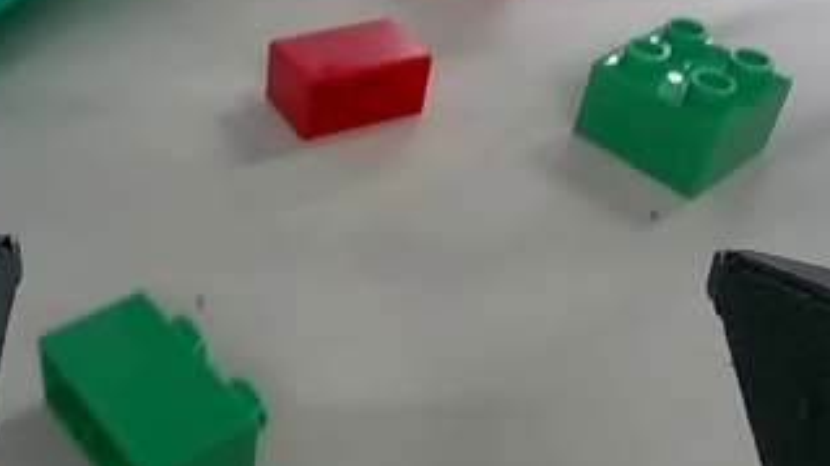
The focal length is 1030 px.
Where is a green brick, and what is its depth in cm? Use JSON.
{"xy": [688, 108], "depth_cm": 21.3}
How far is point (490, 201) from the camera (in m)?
0.212
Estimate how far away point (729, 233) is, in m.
0.209
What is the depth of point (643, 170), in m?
0.224
